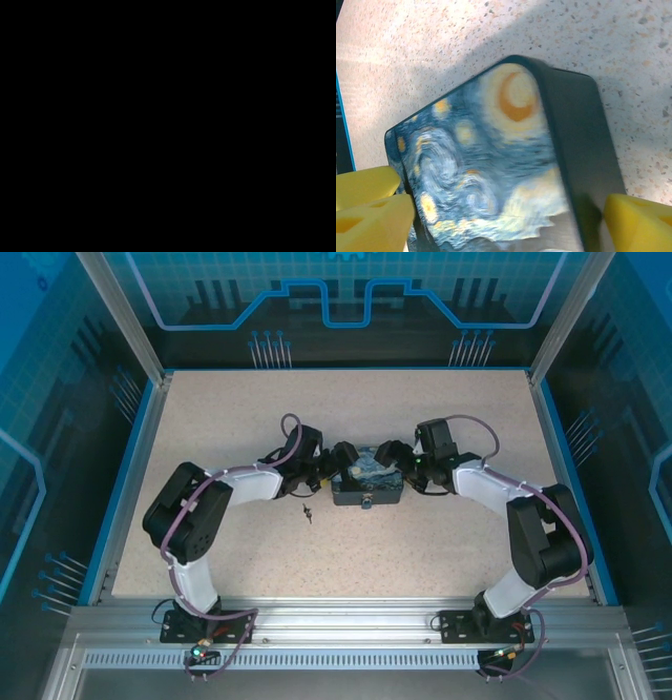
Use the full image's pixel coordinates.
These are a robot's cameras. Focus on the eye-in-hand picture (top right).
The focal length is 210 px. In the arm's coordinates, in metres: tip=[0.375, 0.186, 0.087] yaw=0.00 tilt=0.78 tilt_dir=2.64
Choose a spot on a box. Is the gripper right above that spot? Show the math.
Box: pixel (493, 157)
Where the gripper would land: (508, 204)
Gap right in the image ≈ -0.008 m
Gap up in the image ≈ 0.021 m
Image right, in the arm's axes = (cos(yaw), sin(yaw)) = (cos(0.00), sin(0.00)) = (1.000, 0.000)
Image up, in the arm's axes = (-sin(yaw), cos(yaw)) = (0.000, 1.000)
Move = gap right × image right + gap up × image up = -0.008 × (1.000, 0.000) + 0.021 × (0.000, 1.000) = (-0.008, 0.021) m
Target = tip + move = (0.375, 0.186) + (-0.008, 0.021) = (0.367, 0.207) m
Distance to move = √((-0.008)² + 0.021²) = 0.022 m
Lined up (within 0.02 m)? 0.022 ≥ 0.02, so no
